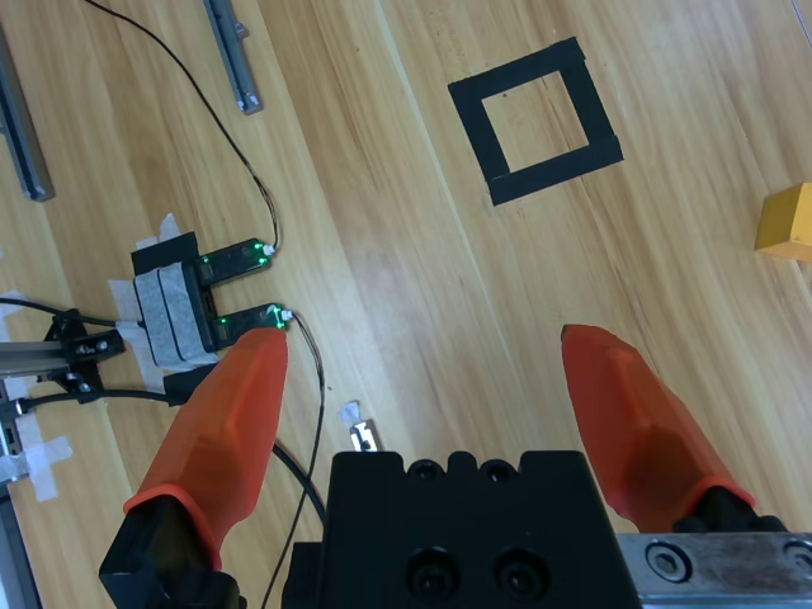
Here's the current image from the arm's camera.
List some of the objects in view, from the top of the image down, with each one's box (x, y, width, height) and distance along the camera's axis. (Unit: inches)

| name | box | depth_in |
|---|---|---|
| gray metal rail | [204, 0, 59, 114] | 15.2 |
| black square tape outline | [449, 38, 174, 168] | 14.8 |
| yellow wooden block | [756, 183, 56, 78] | 13.0 |
| black electronic device | [132, 233, 160, 136] | 14.7 |
| small metal connector | [340, 401, 42, 51] | 14.7 |

